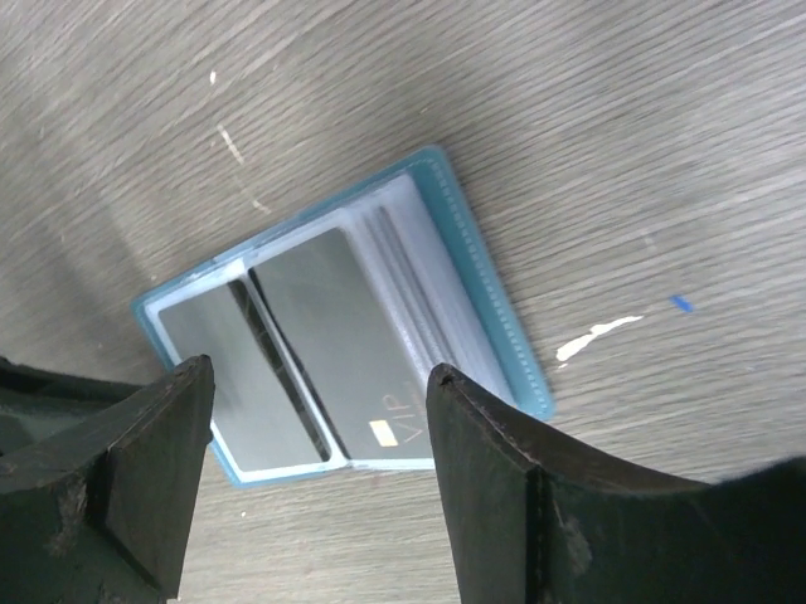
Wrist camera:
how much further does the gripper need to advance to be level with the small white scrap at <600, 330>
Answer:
29 mm
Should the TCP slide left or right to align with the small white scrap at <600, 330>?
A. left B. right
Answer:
B.
